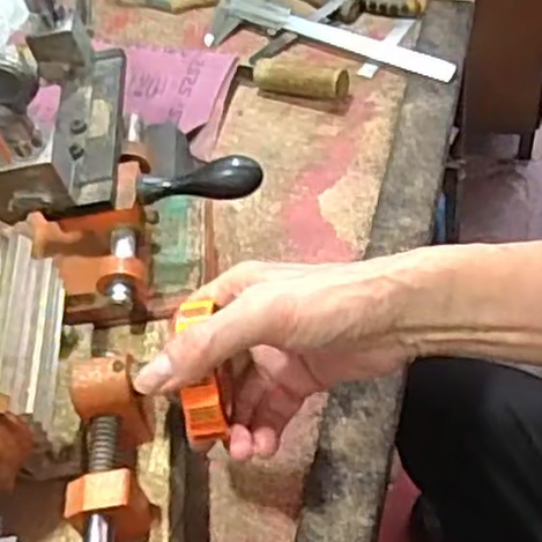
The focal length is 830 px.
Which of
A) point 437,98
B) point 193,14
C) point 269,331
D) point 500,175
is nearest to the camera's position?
point 269,331

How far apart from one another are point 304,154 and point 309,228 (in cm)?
7.5

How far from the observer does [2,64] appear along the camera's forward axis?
0.411 metres

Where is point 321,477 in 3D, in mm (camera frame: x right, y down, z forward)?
(29, 115, 474)

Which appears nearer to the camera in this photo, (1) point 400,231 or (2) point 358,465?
(2) point 358,465

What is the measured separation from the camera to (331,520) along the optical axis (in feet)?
1.510

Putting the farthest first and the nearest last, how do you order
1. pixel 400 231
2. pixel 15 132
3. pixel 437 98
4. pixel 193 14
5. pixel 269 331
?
1. pixel 193 14
2. pixel 437 98
3. pixel 400 231
4. pixel 15 132
5. pixel 269 331

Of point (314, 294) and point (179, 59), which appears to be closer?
point (314, 294)

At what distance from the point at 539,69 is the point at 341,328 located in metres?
1.090

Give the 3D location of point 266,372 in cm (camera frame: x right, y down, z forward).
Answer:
(-0.2, 5.3, 44.9)

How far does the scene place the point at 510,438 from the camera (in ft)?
2.038

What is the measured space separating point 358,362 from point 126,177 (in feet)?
0.626

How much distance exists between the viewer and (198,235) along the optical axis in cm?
53.6

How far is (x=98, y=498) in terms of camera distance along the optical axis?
1.316 feet

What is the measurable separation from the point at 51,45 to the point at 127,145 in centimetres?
7.9

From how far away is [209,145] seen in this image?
677 millimetres

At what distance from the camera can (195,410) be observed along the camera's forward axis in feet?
1.315

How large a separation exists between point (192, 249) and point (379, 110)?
0.746 feet

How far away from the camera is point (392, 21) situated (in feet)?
2.398

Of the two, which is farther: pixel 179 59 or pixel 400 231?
pixel 179 59

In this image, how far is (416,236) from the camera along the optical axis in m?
0.573

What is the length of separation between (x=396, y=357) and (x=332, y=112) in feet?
1.027

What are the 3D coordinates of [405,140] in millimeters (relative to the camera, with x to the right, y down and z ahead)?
(103, -101, 632)
